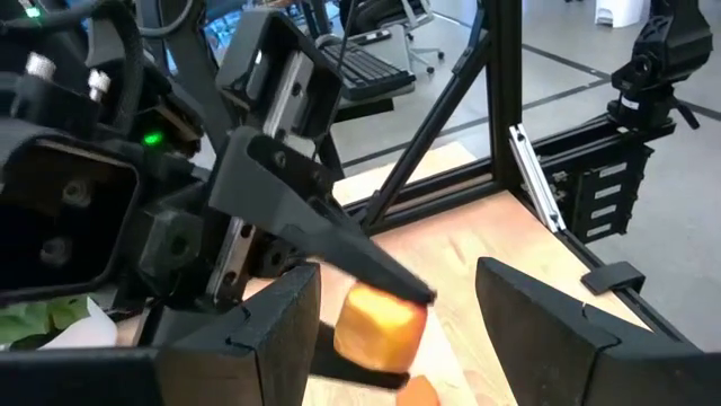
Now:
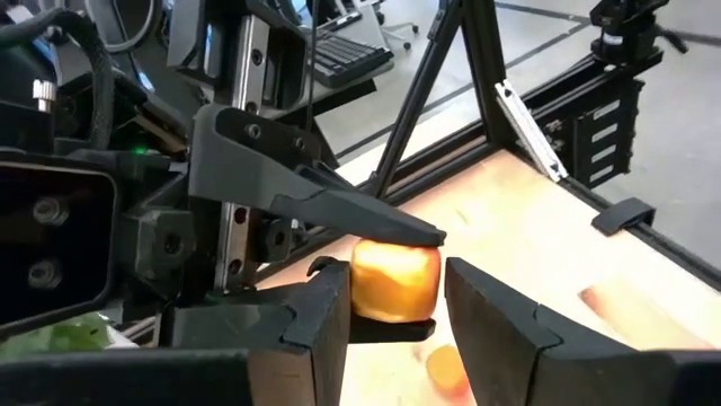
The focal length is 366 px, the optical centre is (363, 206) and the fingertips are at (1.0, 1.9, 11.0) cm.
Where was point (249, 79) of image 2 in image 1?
[285, 108]
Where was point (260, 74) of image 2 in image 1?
[295, 105]
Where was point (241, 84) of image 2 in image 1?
[276, 111]
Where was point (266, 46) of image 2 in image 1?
[307, 81]
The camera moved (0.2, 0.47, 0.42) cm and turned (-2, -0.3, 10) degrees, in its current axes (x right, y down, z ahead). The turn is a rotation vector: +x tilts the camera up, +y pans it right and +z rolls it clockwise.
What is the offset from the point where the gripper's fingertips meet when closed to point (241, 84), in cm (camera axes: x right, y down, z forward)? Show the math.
In image 1: (276, 111)
Lens distortion: too large to triangulate
Depth by eye ≈ 14.1 cm
Right of the camera = (x - centre x) * depth / focal length = (241 - 363) * 14.1 / 366 = -4.7 cm
Down from the camera = (y - centre y) * depth / focal length = (84 - 206) * 14.1 / 366 = -4.7 cm
Offset = (right, down, depth) - fingertips = (-4.7, -4.7, 14.1) - (1.0, 1.9, 11.0) = (-5.7, -6.6, 3.1) cm
If I closed now, would that point be between the fingertips? no
